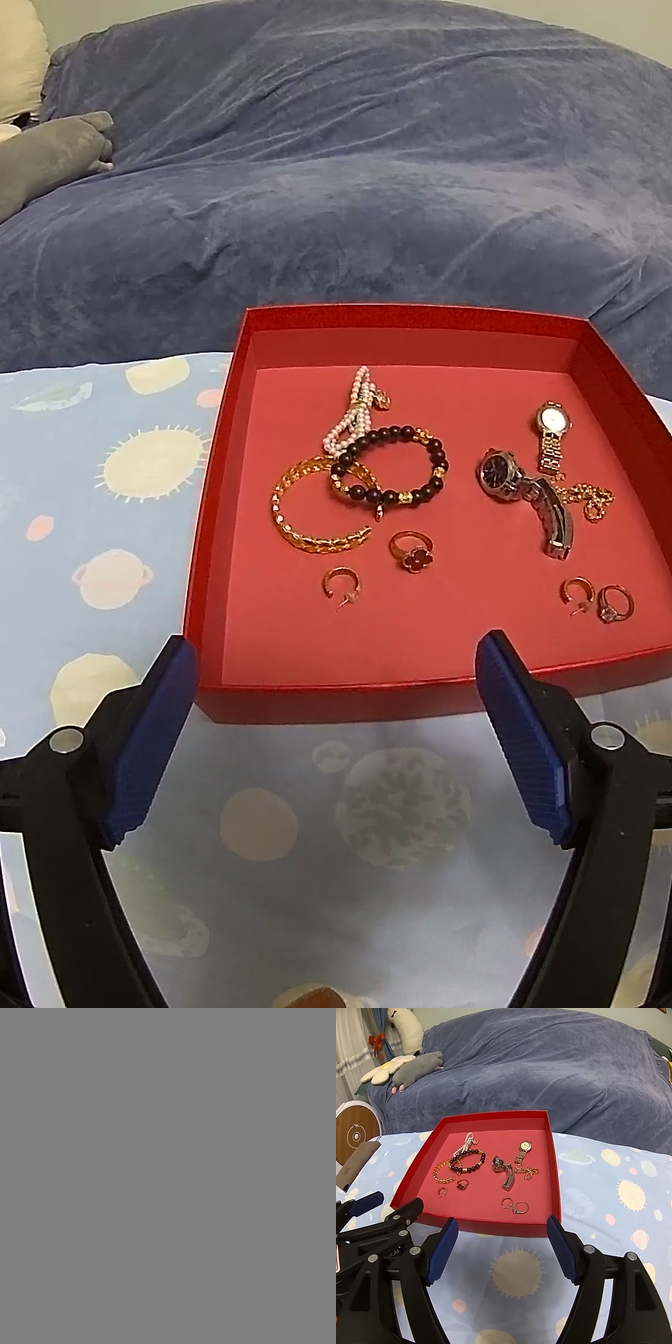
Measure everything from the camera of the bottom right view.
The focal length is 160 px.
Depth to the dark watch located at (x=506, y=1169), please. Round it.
about 27 centimetres
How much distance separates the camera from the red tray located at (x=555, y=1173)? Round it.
about 20 centimetres
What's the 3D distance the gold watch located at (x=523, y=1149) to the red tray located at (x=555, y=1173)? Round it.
about 10 centimetres
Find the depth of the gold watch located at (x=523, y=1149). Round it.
about 29 centimetres
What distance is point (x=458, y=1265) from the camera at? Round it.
about 18 centimetres
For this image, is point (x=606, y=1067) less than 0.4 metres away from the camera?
no
